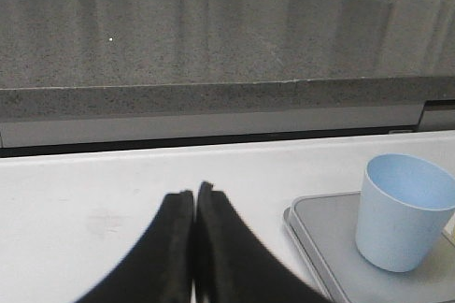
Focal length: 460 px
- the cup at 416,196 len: 4.0 inches
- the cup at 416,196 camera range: 15.8 inches
